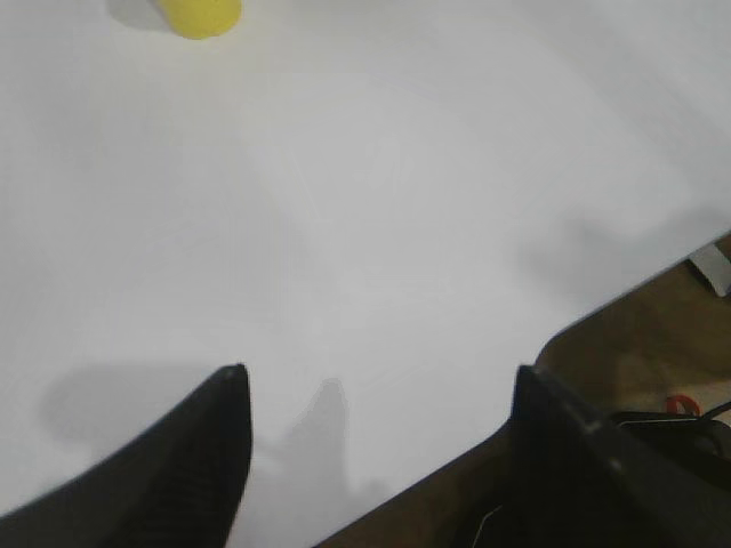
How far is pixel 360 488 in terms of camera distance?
0.792 ft

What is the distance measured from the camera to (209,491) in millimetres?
93

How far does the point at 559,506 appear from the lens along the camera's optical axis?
0.298ft

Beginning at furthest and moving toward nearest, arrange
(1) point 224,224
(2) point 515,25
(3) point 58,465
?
1. (2) point 515,25
2. (1) point 224,224
3. (3) point 58,465

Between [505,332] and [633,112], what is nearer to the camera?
[505,332]

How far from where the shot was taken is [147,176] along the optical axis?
0.314 meters

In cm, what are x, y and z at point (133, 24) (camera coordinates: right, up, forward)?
(-15.0, 14.8, 36.5)

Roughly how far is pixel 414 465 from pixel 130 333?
0.148 metres

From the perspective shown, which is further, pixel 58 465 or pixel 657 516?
pixel 58 465

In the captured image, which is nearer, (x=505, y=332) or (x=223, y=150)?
(x=505, y=332)

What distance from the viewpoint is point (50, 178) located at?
0.316 metres

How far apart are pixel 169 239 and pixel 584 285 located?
0.212 metres

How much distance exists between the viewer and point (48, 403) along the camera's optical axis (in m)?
0.262

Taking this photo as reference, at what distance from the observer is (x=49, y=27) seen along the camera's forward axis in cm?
36.7

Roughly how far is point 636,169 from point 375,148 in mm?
141

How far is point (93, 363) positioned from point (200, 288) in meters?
0.060

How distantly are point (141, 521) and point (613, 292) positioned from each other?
253mm

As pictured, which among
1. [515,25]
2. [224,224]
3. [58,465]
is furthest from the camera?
[515,25]

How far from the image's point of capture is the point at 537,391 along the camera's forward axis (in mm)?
103

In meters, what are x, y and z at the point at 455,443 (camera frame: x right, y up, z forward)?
(0.039, -0.083, 0.247)

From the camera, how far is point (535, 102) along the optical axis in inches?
12.83

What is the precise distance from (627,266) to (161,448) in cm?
25.5

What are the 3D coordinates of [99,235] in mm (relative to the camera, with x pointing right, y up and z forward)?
(-140, 10, 299)
